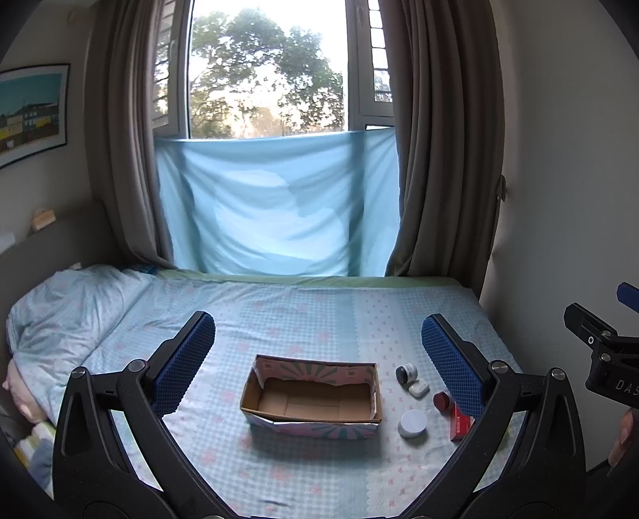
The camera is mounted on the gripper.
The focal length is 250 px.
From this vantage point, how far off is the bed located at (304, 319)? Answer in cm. 85.0
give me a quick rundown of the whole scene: It's a bedroom with a bed covered in pale blue and white checked bedding, under a window with grey-brown curtains and a light blue cloth over its lower part. An open, empty cardboard box sits on the bed, with a few small white and red items to its right. Black gripper fingers with blue pads reach in from the bottom of the frame.
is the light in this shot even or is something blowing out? It's uneven, with the sky through the window blown out and the room itself fairly dim.
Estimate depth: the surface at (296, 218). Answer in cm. 122.8
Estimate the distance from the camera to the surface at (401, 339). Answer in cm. 73.8
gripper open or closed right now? It's open, with the two fingers spread well apart.
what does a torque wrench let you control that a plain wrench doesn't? How tightly a fastener is turned
